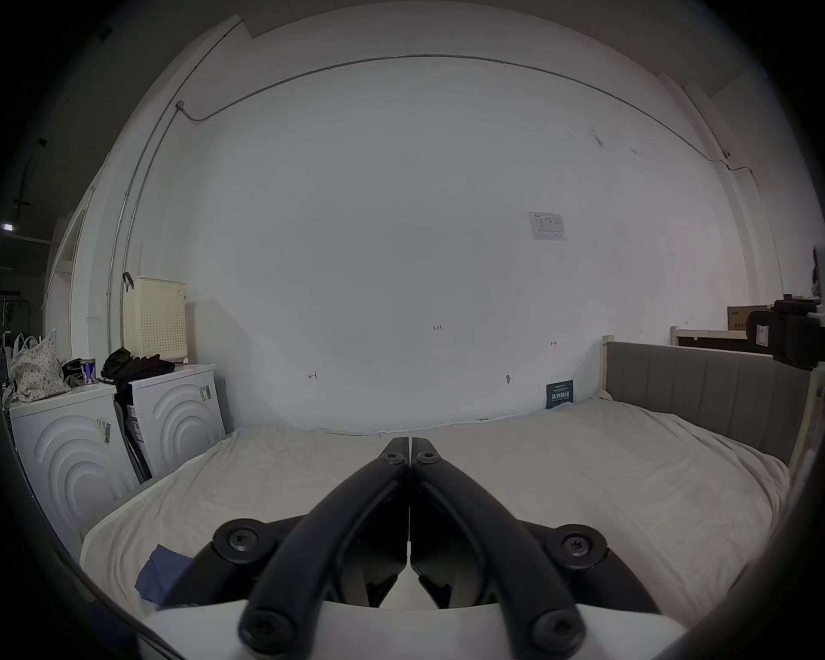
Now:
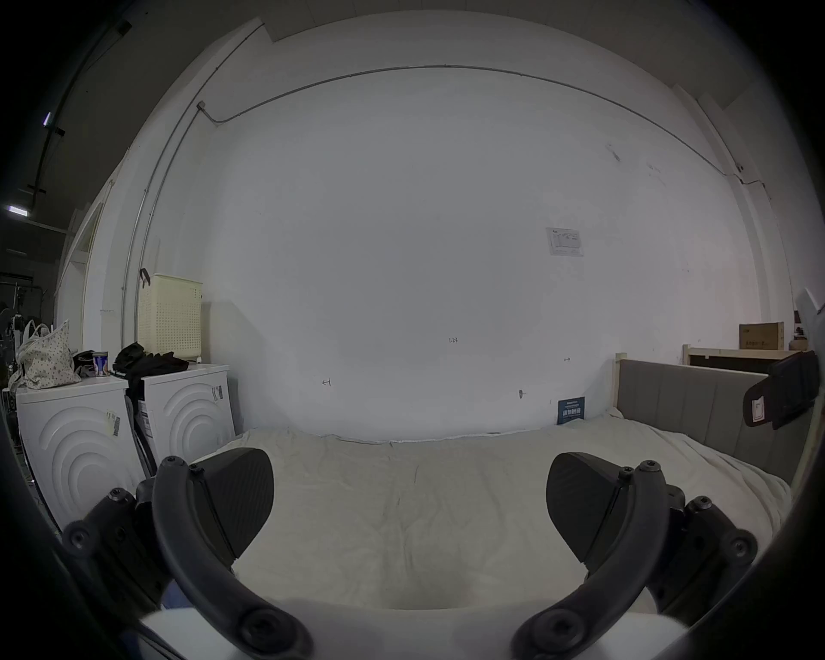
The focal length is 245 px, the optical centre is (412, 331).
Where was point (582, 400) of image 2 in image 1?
[570, 383]
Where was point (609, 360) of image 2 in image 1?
[595, 343]
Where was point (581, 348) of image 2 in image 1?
[567, 332]
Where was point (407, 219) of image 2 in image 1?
[387, 208]
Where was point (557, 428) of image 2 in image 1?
[547, 412]
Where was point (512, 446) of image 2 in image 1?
[501, 431]
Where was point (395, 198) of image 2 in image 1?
[374, 188]
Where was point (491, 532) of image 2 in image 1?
hidden
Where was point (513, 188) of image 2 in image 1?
[494, 174]
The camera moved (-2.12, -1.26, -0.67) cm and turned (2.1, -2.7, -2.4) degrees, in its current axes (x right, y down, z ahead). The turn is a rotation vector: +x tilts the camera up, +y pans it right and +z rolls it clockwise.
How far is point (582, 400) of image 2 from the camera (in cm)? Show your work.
In image 1: (570, 383)
Lens distortion: too large to triangulate
Depth by eye ≈ 108.4 cm
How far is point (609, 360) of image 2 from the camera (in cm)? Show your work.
In image 1: (595, 343)
Lens distortion: too large to triangulate
Depth by eye ≈ 107.8 cm
